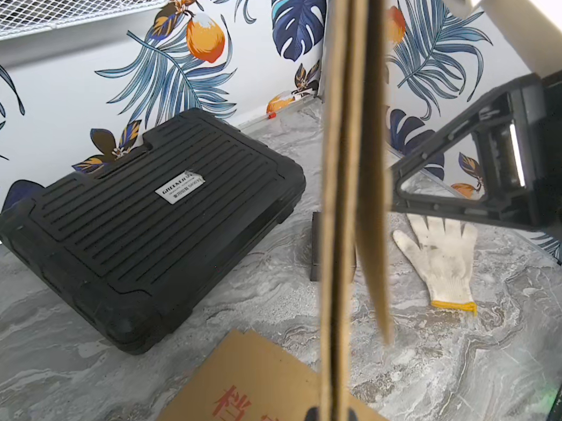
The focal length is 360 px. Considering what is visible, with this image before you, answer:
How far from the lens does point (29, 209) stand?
54.0 cm

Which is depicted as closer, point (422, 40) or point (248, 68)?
point (422, 40)

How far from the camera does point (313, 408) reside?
8.8 centimetres

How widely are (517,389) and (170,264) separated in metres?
0.497

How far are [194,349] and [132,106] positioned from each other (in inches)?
15.54

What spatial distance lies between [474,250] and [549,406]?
0.254 m

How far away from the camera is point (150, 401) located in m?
0.450

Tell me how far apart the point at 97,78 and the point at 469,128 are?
573 millimetres

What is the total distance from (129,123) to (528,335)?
0.733m

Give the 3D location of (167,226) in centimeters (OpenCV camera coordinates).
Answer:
(-15.2, 2.1, 53.1)

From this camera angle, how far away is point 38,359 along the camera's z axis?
48.6cm

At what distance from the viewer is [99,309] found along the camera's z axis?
45.3cm

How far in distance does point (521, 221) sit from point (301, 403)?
1.206 feet

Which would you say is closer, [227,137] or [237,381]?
[237,381]

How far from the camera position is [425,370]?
0.468 m

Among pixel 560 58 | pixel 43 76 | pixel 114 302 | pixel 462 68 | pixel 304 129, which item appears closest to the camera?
pixel 560 58

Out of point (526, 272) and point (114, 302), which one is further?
point (526, 272)

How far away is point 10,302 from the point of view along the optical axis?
53.7cm

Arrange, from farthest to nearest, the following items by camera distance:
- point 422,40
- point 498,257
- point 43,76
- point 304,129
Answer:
point 304,129
point 422,40
point 498,257
point 43,76

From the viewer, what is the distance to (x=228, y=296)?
0.543 meters

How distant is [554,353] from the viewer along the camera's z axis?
1.577 ft

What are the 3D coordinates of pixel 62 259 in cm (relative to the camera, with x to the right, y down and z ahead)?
(-26.6, 5.9, 49.4)

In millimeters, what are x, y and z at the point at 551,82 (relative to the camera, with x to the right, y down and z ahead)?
(130, -58, 158)
